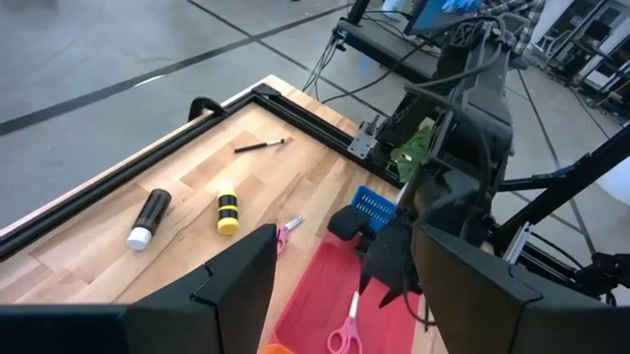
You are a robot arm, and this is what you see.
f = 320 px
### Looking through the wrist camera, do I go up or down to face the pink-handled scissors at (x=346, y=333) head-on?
down

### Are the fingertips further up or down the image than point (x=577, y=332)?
up

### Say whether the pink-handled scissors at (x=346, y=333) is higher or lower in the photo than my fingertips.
lower

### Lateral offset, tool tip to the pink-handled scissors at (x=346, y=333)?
3cm to the right

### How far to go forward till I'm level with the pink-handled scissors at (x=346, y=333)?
about 28cm

